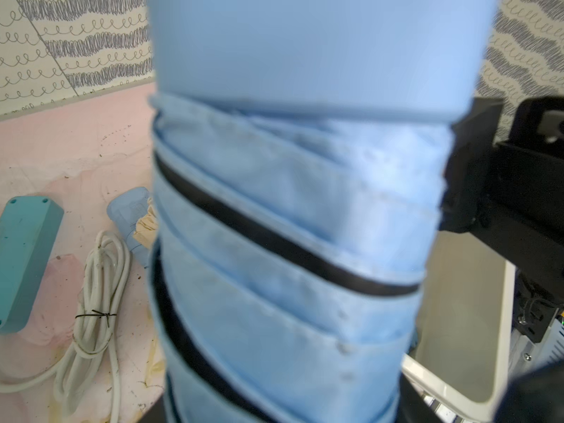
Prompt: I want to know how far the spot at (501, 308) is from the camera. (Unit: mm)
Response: approx. 234mm

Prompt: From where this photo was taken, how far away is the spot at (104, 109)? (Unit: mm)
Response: approx. 462mm

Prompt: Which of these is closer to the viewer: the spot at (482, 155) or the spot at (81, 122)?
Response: the spot at (482, 155)

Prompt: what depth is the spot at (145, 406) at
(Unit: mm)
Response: approx. 279mm

